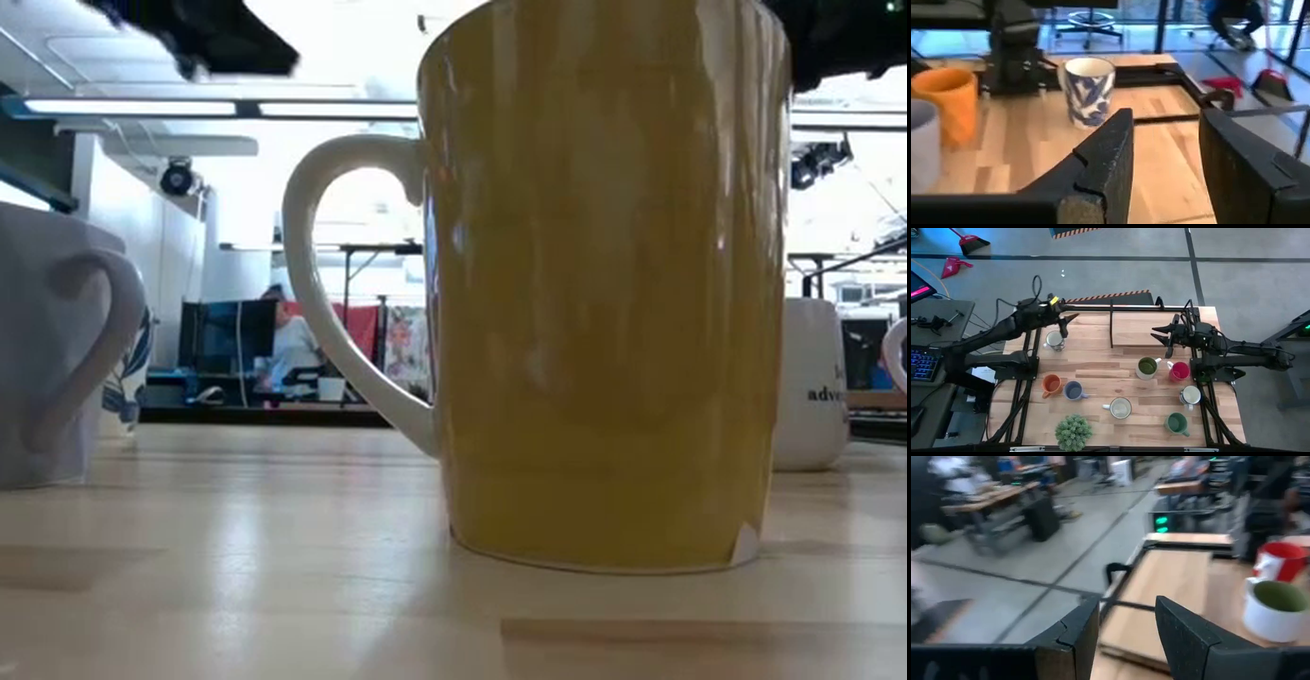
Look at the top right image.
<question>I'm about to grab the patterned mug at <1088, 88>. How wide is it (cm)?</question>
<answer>approximately 8.1 cm</answer>
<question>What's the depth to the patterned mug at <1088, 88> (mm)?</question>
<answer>approximately 560 mm</answer>
